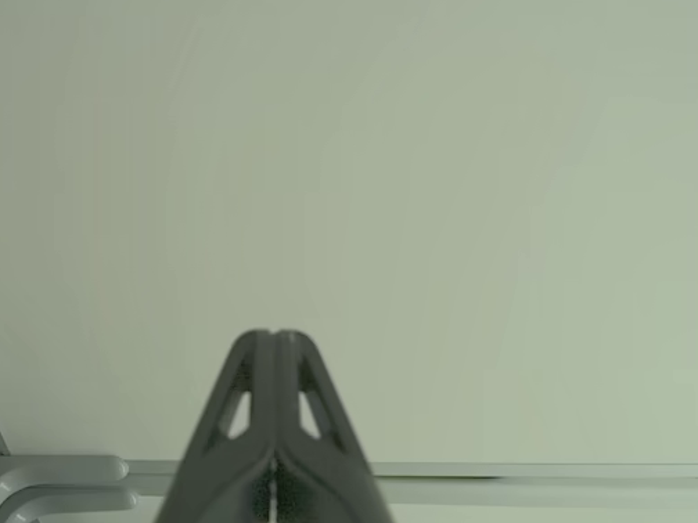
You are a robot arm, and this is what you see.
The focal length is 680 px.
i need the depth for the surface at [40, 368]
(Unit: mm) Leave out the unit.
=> 726
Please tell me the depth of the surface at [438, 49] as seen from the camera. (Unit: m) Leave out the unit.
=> 0.546
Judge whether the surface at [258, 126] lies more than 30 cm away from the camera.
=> Yes.
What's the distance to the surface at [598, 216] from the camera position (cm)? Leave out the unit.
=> 62.1
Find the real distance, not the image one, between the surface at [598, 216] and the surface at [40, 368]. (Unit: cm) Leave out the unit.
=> 58.5
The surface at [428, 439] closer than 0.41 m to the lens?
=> No.
